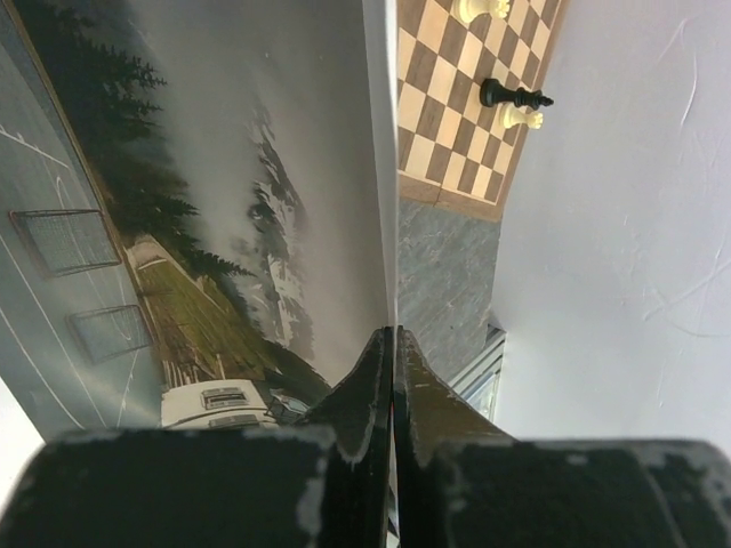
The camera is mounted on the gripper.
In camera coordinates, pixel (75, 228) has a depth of 23.3 centimetres.
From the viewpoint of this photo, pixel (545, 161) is 60.1 centimetres away.
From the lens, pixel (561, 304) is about 66.2 centimetres away.
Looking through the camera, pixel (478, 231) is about 57.5 centimetres away.
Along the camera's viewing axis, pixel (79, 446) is 3.5 centimetres out.
